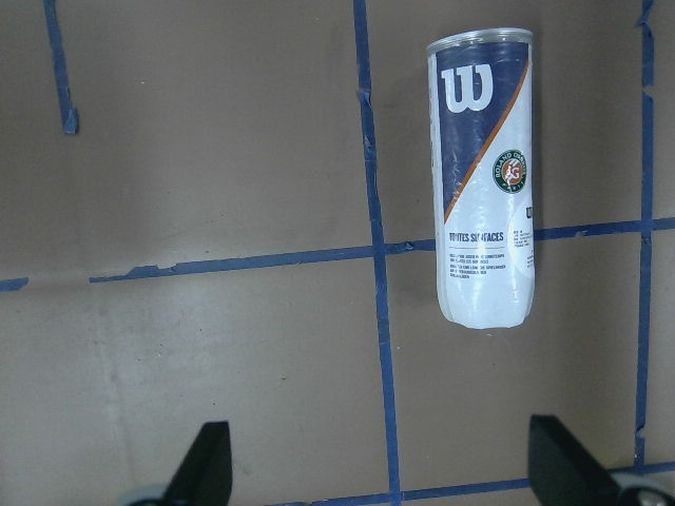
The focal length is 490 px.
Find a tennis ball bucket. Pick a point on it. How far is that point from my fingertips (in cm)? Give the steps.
Where the fingertips would meet: pixel (376, 432), depth ~ 16.0 cm
Tennis ball bucket: pixel (482, 178), depth ~ 34.8 cm
Forward = object depth - fingertip depth = 34.8 - 16.0 = 18.8 cm
Right of the fingertips ~ 8.8 cm
Down from the fingertips ~ -11.1 cm
Straight-line distance = sqrt(forward**2 + right**2 + down**2) = sqrt(18.8**2 + 8.8**2 + (-11.1)**2) = 23.5 cm
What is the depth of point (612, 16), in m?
0.398
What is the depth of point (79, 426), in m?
0.440
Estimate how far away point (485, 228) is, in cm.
35.3
